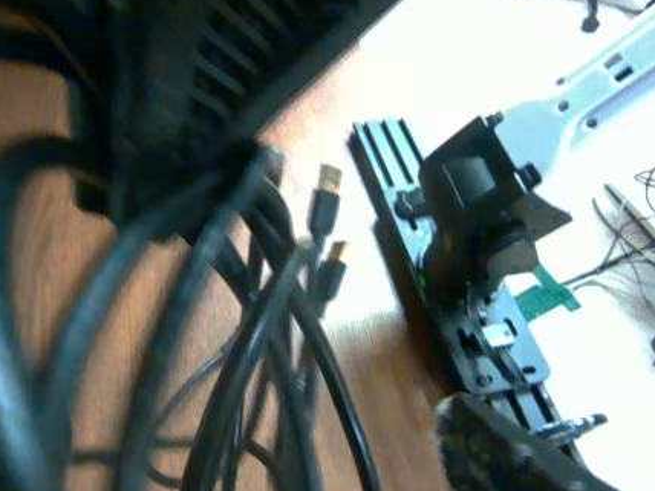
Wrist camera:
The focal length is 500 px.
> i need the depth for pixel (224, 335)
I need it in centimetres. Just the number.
41.4
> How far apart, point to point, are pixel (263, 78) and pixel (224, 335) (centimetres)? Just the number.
33.9
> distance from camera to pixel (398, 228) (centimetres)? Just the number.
46.0
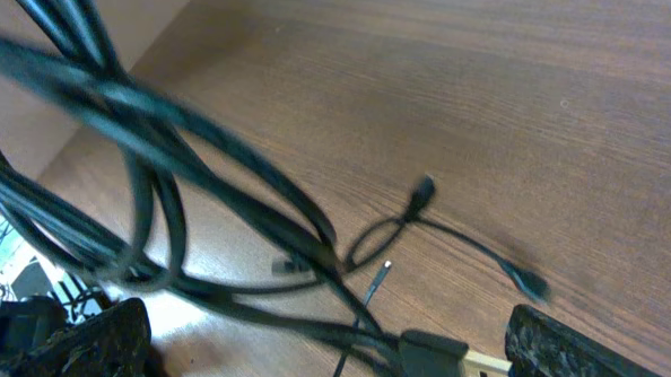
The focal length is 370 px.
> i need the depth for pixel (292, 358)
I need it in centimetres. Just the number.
41.7
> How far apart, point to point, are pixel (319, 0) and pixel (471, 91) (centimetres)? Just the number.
39.7
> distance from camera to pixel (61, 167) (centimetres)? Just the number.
81.4
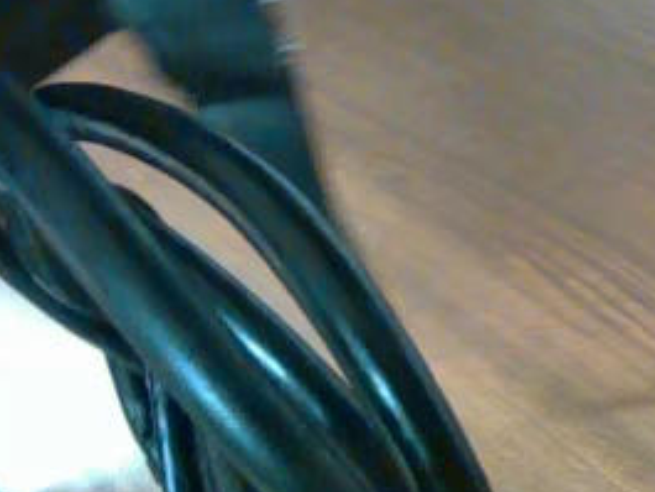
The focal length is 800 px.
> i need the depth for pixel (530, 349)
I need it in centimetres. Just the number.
43.8
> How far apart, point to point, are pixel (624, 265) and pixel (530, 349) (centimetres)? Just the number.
7.4
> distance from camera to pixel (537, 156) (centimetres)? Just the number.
50.2
